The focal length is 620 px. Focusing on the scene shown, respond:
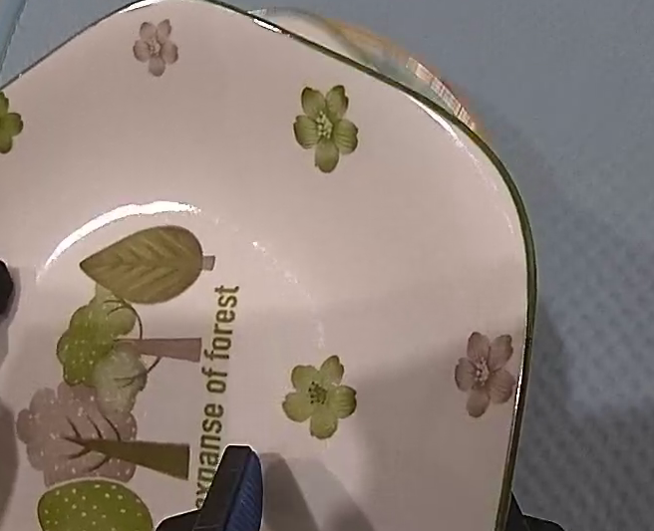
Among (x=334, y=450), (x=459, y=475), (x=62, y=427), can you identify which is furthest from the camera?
(x=62, y=427)

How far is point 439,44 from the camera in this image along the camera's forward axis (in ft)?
0.689

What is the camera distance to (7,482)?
14.5cm

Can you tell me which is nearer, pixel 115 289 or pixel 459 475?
pixel 459 475

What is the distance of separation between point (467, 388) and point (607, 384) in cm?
9.0

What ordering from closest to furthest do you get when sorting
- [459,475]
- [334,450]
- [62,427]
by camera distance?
[459,475] < [334,450] < [62,427]

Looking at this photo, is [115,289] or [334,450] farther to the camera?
[115,289]

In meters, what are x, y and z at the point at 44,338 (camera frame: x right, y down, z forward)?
(-0.077, 0.019, 0.154)

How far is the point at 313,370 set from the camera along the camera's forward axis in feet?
0.430

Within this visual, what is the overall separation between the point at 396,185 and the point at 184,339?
0.206ft

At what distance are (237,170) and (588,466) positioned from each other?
12.9cm

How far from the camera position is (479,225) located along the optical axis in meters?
0.106

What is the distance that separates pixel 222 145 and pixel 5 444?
0.101 m

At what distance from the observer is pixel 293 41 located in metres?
0.125

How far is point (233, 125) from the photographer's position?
0.137m

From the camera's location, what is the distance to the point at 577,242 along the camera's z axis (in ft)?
0.589

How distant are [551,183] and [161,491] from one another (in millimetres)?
146

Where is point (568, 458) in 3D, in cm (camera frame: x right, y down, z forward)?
(7.2, 5.7, 16.6)

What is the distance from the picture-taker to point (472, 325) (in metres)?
0.104

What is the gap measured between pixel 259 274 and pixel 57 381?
0.209 ft

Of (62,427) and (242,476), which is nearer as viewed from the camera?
(242,476)

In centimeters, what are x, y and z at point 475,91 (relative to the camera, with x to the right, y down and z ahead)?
(5.0, -6.0, 20.2)

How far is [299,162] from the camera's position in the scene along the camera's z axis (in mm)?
131
